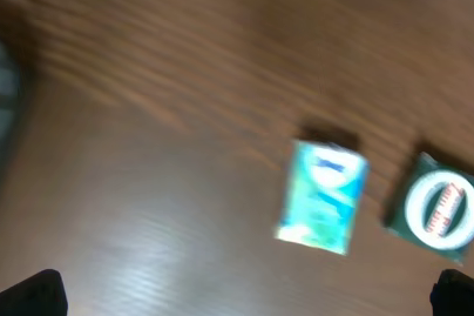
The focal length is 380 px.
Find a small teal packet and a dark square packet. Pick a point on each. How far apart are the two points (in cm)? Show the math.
Small teal packet: at (323, 194), depth ≈ 27.7 cm
Dark square packet: at (441, 206), depth ≈ 28.4 cm
Difference in the image plane ≈ 9.1 cm
Depth difference = 28.4 - 27.7 = 0.7 cm
Straight-line distance = √(difference in the image plane² + depth difference²) = √(9.1² + 0.7²) = 9.1 cm
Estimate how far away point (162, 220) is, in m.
0.31
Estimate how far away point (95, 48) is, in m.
0.30
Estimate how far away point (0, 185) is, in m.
0.30
